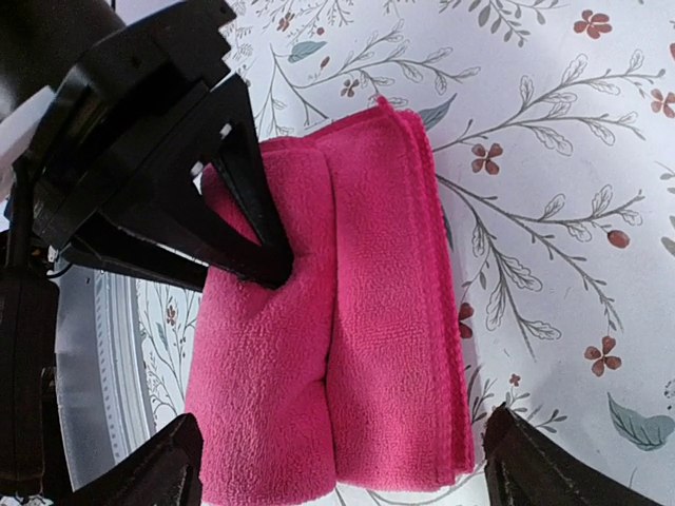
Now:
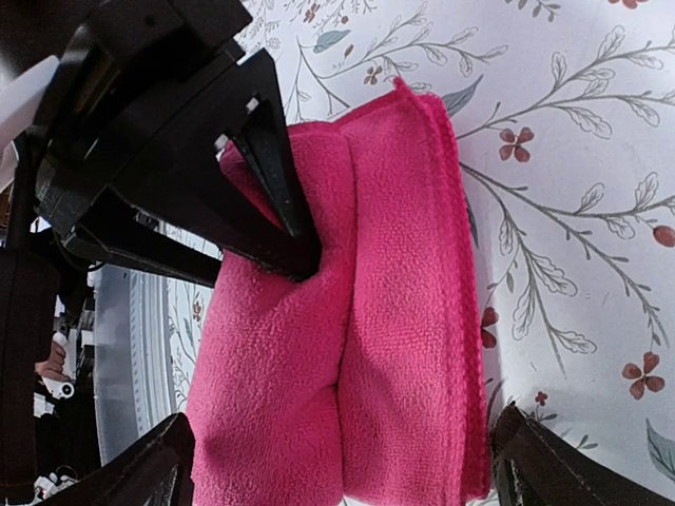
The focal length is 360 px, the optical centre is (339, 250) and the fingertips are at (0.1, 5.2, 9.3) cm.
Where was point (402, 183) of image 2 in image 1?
[383, 194]
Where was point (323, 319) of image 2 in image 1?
[306, 319]
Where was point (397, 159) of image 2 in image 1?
[378, 171]
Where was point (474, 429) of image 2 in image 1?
[457, 411]
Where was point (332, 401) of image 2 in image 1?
[321, 394]
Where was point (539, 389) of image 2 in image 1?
[512, 372]
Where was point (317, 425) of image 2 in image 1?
[308, 417]
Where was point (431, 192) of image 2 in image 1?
[411, 202]
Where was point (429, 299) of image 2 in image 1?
[412, 298]
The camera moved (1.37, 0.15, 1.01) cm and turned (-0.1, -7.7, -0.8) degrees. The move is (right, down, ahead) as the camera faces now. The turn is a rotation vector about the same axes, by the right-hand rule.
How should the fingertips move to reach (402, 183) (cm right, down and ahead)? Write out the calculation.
In image 1: (383, 194)
Lens distortion: small
Without the rotation = (383, 194) rotated by (0.1, 7.7, 0.8) degrees = (434, 193)
Shift in x = 434 - 402 = 32 px
Pixels from centre = 434 - 339 = 95 px
Depth = (focal length × move right - pixels from centre × move ahead) / shift = (360 × 1.37 - 95 × 1.01) / 32 = (493.2 - 95.95) / 32 = 397.25 / 32 = 12.4 cm
Right of the camera = (x - centre x) × depth / focal length = (402 - 339) × 12.4 / 360 = 2.2 cm
Down from the camera = (y - centre y) × depth / focal length = (183 - 250) × 12.4 / 360 = -2.3 cm
From the fingertips = (right, down, depth) - fingertips = (2.2, -2.3, 12.4) - (0.1, 5.2, 9.3) = (2.1, -7.5, 3.1) cm
Between the fingers? no
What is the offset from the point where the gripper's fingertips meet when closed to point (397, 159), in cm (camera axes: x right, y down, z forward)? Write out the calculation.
In image 1: (378, 171)
Lens distortion: small
Without the rotation = (378, 171) rotated by (0.1, 7.7, 0.8) degrees = (429, 169)
Shift in x = 429 - 397 = 32 px
Pixels from centre = 429 - 339 = 90 px
Depth = (focal length × move right - pixels from centre × move ahead) / shift = (360 × 1.37 - 90 × 1.01) / 32 = (493.2 - 90.9) / 32 = 402.3 / 32 = 12.6 cm
Right of the camera = (x - centre x) × depth / focal length = (397 - 339) × 12.6 / 360 = 2.0 cm
Down from the camera = (y - centre y) × depth / focal length = (159 - 250) × 12.6 / 360 = -3.2 cm
From the fingertips = (right, down, depth) - fingertips = (2.0, -3.2, 12.6) - (0.1, 5.2, 9.3) = (1.9, -8.4, 3.3) cm
Between the fingers? no
